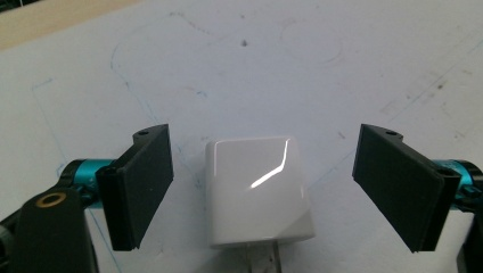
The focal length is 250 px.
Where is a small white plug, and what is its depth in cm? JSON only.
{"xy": [258, 190], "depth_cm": 11.2}
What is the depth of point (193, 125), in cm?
15.7
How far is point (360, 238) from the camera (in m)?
0.129
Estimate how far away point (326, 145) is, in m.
0.154
